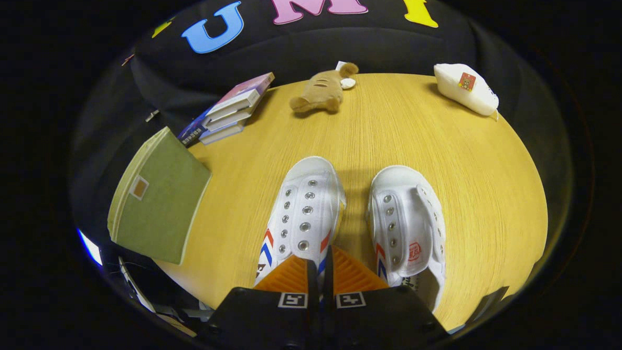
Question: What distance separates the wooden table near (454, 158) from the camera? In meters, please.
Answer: 0.20 meters

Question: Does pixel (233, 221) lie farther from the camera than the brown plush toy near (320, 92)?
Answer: no

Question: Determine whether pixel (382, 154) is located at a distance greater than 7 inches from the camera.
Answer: yes

